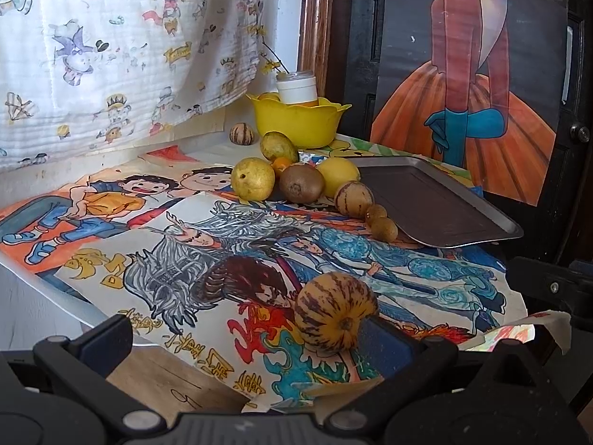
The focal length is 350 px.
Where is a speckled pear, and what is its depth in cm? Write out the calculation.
Pixel: (252, 179)
Endpoints: (231, 179), (275, 179)
Size in the image = 275 - 231 = 44 px
True size ≈ 5.3 cm
Depth = focal length × true size / size in the image = 350 × 5.3 / 44 = 42.2 cm
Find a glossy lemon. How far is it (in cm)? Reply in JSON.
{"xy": [339, 173], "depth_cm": 44.6}
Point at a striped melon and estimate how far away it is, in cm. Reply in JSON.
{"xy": [335, 311], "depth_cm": 19.9}
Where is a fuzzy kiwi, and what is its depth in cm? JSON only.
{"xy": [302, 183], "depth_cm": 41.6}
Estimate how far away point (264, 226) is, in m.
0.371
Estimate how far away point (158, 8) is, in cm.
38.6
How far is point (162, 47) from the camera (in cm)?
42.0
